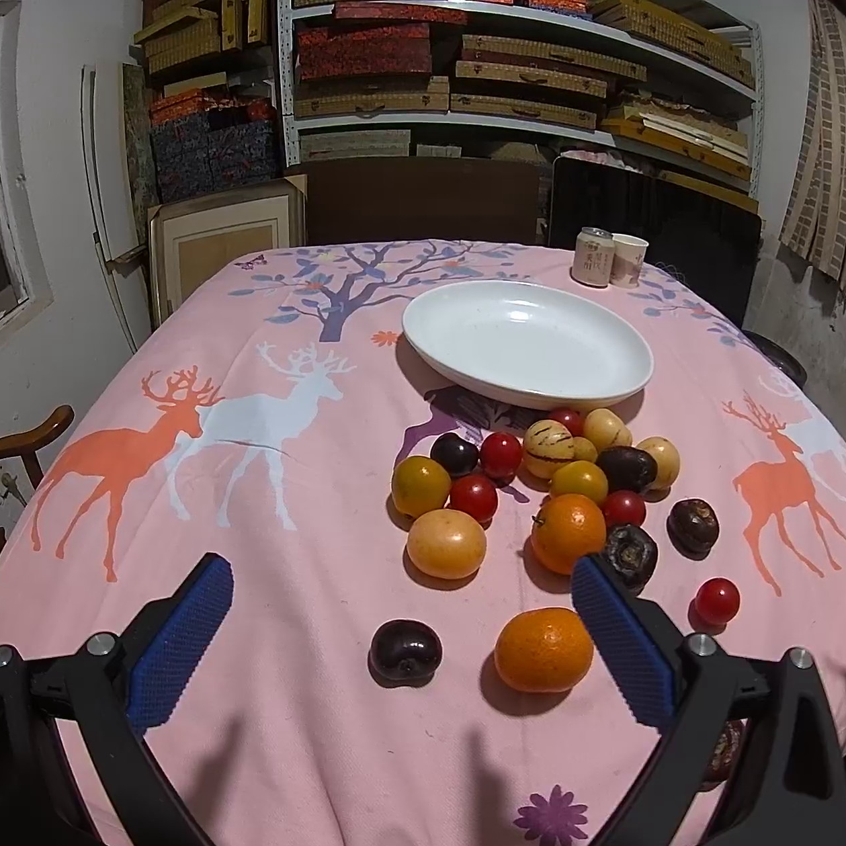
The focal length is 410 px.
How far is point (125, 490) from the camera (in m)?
0.26
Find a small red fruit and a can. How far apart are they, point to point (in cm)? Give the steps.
Small red fruit: at (472, 492), depth ≈ 24.6 cm
Can: at (595, 246), depth ≈ 54.3 cm
Offset in the image plane ≈ 42.7 cm
Depth offset = 54.3 - 24.6 = 29.7 cm
Total distance = √(offset in the image plane² + depth offset²) = √(42.7² + 29.7²) = 52.0 cm
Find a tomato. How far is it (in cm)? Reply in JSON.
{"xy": [717, 599], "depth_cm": 17.4}
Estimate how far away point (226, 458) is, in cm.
29.4
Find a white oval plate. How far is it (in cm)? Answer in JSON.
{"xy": [520, 344], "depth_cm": 41.5}
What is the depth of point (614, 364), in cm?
38.5
